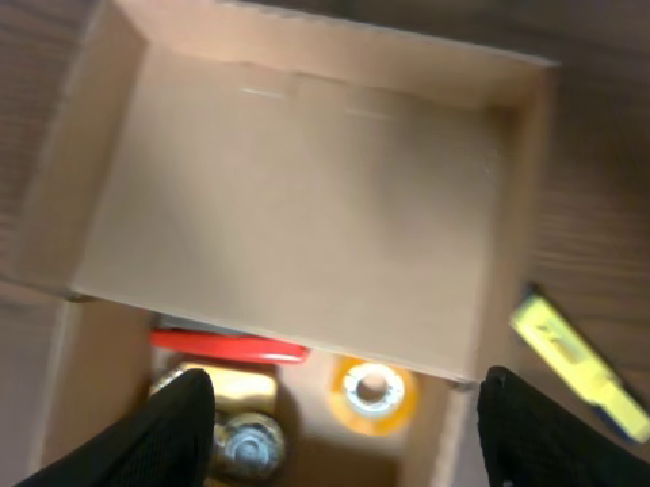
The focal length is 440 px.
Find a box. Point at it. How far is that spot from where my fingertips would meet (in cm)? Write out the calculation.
Where the fingertips would meet: pixel (340, 402), depth ≈ 9.5 cm
Box: pixel (283, 191), depth ≈ 20.8 cm
Ahead = object depth − fingertip depth = 20.8 − 9.5 = 11.3 cm
Right of the fingertips ≈ -2.7 cm
Down from the fingertips ≈ -5.9 cm
Total distance = √(ahead² + right² + down²) = √(11.3² + (-2.7)² + (-5.9)²) = 13.0 cm
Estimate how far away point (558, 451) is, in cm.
6.3
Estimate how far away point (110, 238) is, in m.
0.207
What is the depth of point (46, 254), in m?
0.194
